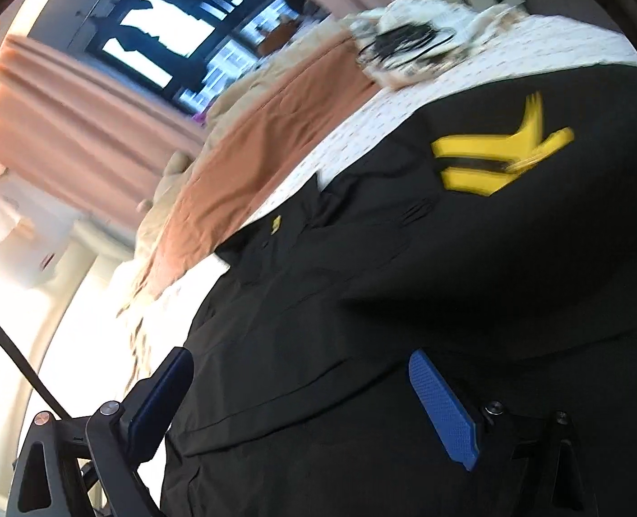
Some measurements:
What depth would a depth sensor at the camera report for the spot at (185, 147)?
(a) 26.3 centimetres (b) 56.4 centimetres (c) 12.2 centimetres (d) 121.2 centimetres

(d)

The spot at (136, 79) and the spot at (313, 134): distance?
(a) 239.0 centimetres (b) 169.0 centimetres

(b)

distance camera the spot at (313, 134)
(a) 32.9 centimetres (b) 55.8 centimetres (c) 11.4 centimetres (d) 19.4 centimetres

(b)

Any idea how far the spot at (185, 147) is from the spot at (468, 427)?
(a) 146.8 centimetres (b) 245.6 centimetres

(a)

